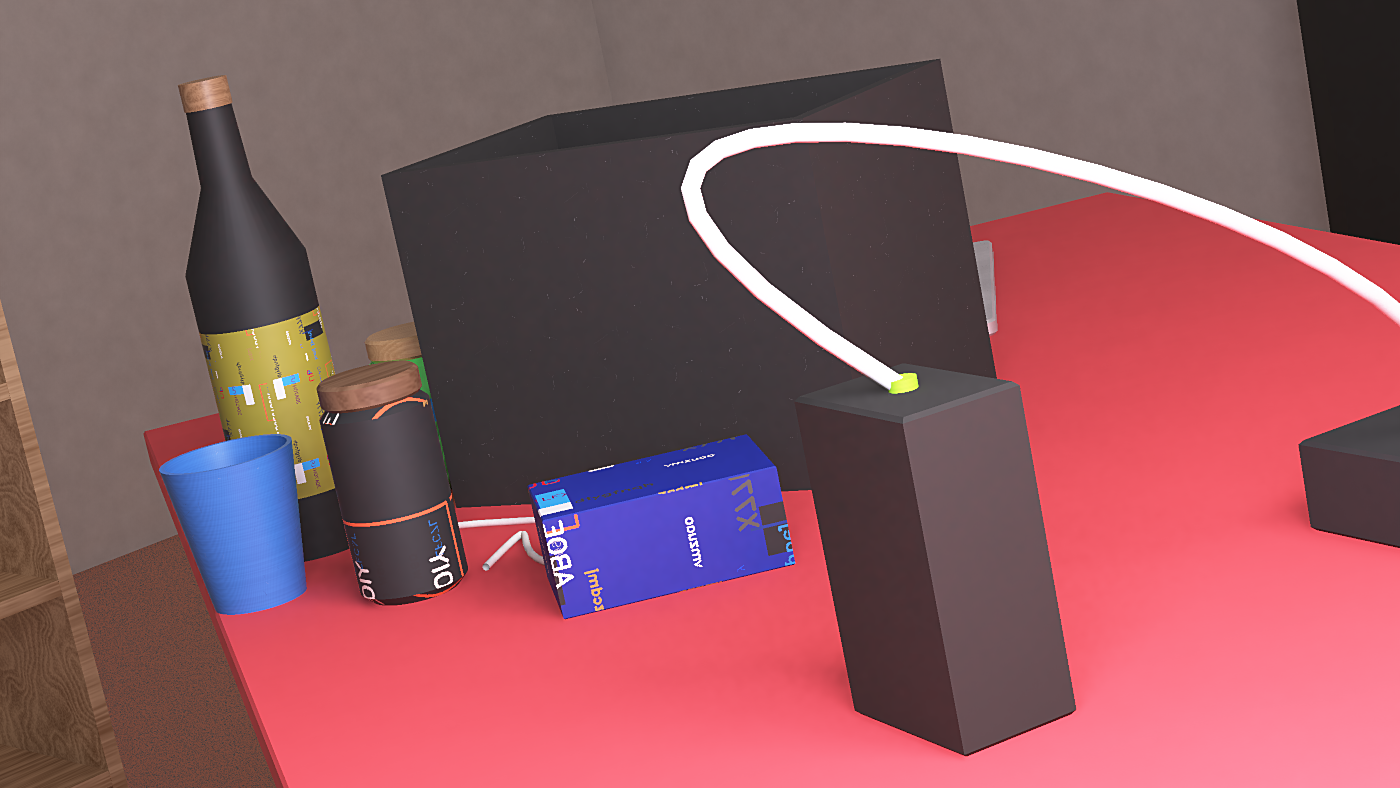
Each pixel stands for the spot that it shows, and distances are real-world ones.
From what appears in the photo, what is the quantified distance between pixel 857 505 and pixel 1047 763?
5.24 inches

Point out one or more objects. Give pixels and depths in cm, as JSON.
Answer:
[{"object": "jar", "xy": [391, 483], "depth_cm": 141.1}, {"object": "box", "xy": [661, 525], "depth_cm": 134.0}]

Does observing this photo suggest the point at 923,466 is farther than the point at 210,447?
No

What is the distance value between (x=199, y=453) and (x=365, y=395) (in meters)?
0.166

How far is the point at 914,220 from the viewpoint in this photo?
155.2 centimetres

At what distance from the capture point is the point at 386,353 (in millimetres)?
1662

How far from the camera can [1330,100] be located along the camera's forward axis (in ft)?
14.394

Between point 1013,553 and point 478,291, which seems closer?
point 1013,553

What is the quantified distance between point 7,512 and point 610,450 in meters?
1.176

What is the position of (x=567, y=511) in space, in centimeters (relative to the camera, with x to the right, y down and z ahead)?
(-7.0, 6.2, 133.8)

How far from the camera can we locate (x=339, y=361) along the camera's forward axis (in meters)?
5.680

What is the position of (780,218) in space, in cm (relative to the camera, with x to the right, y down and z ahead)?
(4.6, -10.1, 145.8)

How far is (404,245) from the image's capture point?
1591 mm

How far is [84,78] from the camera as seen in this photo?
5.225 m

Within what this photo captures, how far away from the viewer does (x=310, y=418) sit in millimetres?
1560

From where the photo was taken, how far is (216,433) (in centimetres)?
203.3

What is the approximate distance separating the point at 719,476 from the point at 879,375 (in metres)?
0.306

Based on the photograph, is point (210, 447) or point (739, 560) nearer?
point (739, 560)
